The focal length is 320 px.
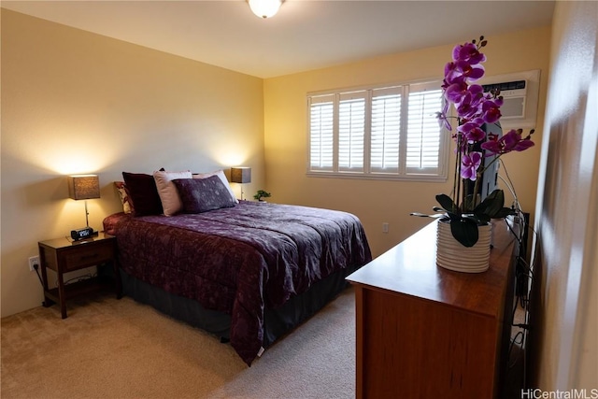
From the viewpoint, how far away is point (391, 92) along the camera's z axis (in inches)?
147

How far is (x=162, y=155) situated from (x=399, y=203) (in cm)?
285

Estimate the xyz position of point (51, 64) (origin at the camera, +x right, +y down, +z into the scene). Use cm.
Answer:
(-215, -117, 276)

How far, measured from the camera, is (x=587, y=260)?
56cm

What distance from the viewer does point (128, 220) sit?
2.88 meters

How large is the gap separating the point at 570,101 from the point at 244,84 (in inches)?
162

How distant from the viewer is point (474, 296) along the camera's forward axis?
989 mm

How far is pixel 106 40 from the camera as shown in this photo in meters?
3.09

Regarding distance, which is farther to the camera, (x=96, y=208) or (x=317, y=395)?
(x=96, y=208)

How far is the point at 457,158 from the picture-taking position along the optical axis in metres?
1.24

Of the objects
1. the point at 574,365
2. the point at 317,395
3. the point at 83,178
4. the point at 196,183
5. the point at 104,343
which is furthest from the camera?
the point at 196,183

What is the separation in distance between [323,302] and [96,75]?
119 inches

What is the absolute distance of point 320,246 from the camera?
2539 millimetres

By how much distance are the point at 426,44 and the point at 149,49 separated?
2.96 metres

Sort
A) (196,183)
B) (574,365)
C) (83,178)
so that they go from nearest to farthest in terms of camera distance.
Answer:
(574,365)
(83,178)
(196,183)

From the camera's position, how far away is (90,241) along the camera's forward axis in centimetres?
269

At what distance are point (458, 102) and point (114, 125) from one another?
10.7 feet

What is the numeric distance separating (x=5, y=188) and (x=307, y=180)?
3.24 m

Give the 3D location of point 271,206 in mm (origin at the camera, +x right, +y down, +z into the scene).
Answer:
(-310, 74, 3566)

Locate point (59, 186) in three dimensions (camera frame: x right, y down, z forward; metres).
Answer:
(-2.15, -0.12, 2.85)

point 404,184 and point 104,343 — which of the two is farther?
point 404,184

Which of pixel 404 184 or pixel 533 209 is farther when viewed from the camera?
pixel 404 184

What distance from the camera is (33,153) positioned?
2689 millimetres
